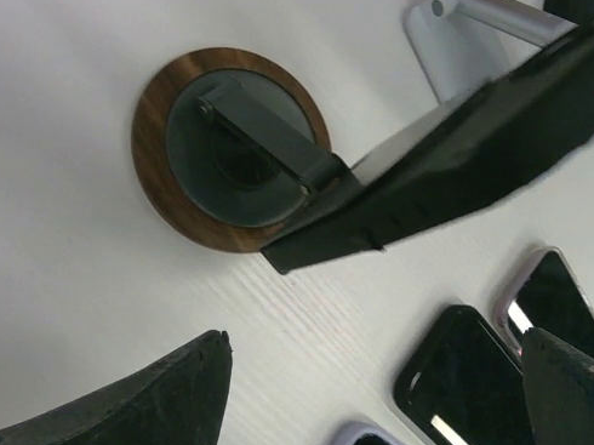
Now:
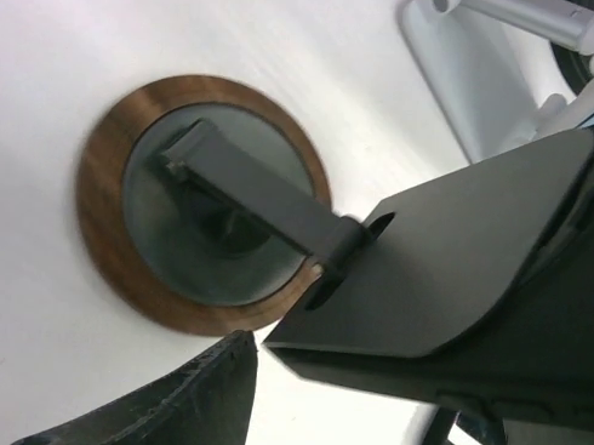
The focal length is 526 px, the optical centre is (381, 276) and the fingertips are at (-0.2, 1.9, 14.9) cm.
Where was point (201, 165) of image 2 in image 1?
[226, 109]
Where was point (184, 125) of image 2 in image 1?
[217, 82]
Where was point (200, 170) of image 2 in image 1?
[225, 112]
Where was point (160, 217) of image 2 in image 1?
[193, 150]
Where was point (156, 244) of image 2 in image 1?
[188, 170]
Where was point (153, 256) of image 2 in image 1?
[185, 179]
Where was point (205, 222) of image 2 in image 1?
[226, 158]
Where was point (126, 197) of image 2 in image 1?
[169, 131]
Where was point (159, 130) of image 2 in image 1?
[198, 84]
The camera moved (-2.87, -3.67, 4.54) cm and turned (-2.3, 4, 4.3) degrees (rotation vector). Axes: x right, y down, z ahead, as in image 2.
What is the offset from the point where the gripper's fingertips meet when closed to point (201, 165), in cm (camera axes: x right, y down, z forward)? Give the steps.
Match in image 1: (226, 109)
Lens distortion: small
With the camera's turn undone = (226, 109) rotated by (2.3, -4, -4.3) degrees = (169, 95)
Parallax in y = 95 − 165 = -70 px
Pixels from centre = 95 − 276 = -181 px
Depth = (focal length × move down − pixels from centre × move ahead) / parallax = (526 × (-3.67) − (-181) × 4.54) / (-70) = (-1930.42 − (-821.74)) / (-70) = -1108.68 / (-70) = 15.8 cm
Right of the camera = (x − centre x) × depth / focal length = (201 − 381) × 15.8 / 526 = -5.4 cm
Down from the camera = (y − centre y) × depth / focal length = (165 − 276) × 15.8 / 526 = -3.3 cm
From the fingertips = (right, down, depth) − fingertips = (-5.4, -3.3, 15.8) − (-0.2, 1.9, 14.9) = (-5.2, -5.2, 0.9) cm
Between the fingers? no
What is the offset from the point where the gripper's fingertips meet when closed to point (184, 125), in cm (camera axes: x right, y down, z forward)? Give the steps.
Match in image 1: (217, 82)
Lens distortion: small
With the camera's turn undone = (217, 82) rotated by (2.3, -4, -4.3) degrees = (157, 67)
Parallax in y = 67 − 125 = -58 px
Pixels from centre = 67 − 276 = -209 px
Depth = (focal length × move down − pixels from centre × move ahead) / parallax = (526 × (-3.67) − (-209) × 4.54) / (-58) = (-1930.42 − (-948.86)) / (-58) = -981.56 / (-58) = 16.9 cm
Right of the camera = (x − centre x) × depth / focal length = (184 − 381) × 16.9 / 526 = -6.3 cm
Down from the camera = (y − centre y) × depth / focal length = (125 − 276) × 16.9 / 526 = -4.9 cm
From the fingertips = (right, down, depth) − fingertips = (-6.3, -4.9, 16.9) − (-0.2, 1.9, 14.9) = (-6.1, -6.8, 2.0) cm
Between the fingers? no
